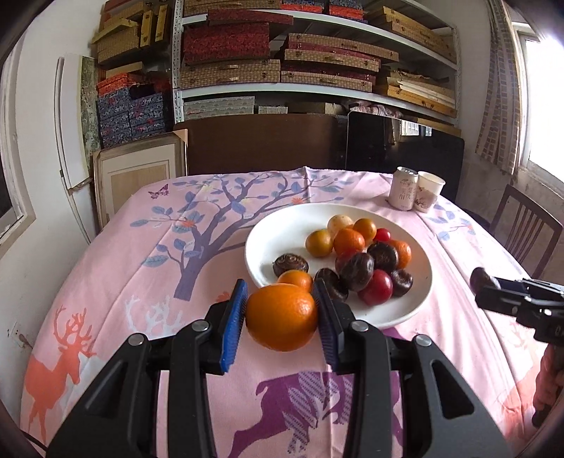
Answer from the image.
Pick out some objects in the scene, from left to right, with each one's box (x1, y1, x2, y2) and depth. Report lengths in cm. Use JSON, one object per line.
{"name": "wooden picture frame", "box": [93, 132, 187, 229], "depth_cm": 96.3}
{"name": "white plate", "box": [245, 203, 432, 329], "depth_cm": 33.8}
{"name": "pale yellow fruit", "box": [327, 215, 354, 238], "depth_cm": 32.3}
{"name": "small red tomato", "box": [335, 249, 360, 275], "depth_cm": 24.9}
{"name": "small red tomato", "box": [357, 269, 393, 306], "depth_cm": 20.6}
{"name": "small red tomato", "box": [374, 228, 391, 242], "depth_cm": 30.5}
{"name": "beverage can", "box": [388, 167, 418, 211], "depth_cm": 42.7}
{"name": "paper cup", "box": [413, 171, 446, 213], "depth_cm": 39.4}

